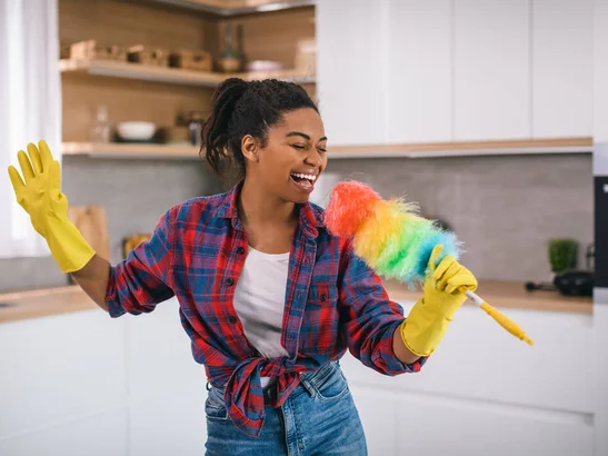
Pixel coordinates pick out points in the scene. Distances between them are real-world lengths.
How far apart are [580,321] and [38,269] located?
2251 millimetres

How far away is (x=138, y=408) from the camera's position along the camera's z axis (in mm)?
3338

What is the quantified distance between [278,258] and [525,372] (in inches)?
70.7

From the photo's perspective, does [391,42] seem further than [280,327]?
Yes

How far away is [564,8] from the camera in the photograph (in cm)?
327

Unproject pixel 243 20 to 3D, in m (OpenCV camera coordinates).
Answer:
(-0.32, -1.10, 4.52)

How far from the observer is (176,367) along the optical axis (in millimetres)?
3527

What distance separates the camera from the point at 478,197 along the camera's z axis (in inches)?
156

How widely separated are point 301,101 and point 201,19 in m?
3.02

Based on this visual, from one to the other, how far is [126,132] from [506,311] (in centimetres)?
184

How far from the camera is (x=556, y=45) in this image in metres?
3.30

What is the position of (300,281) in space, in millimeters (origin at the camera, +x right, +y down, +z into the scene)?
(-6, 103, 1639)

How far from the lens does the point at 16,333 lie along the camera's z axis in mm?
2854

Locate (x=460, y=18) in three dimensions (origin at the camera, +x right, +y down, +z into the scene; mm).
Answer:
(641, -857, 3512)

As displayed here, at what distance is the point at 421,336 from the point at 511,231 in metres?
2.57

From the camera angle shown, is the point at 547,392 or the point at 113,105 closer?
the point at 547,392

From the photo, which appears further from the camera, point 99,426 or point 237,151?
point 99,426

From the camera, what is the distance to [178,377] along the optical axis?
3539mm

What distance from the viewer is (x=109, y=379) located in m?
3.20

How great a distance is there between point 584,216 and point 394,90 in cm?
98

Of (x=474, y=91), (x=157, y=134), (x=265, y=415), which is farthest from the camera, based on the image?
(x=157, y=134)

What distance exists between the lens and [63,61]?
366 cm

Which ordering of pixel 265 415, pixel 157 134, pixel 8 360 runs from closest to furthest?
pixel 265 415 < pixel 8 360 < pixel 157 134
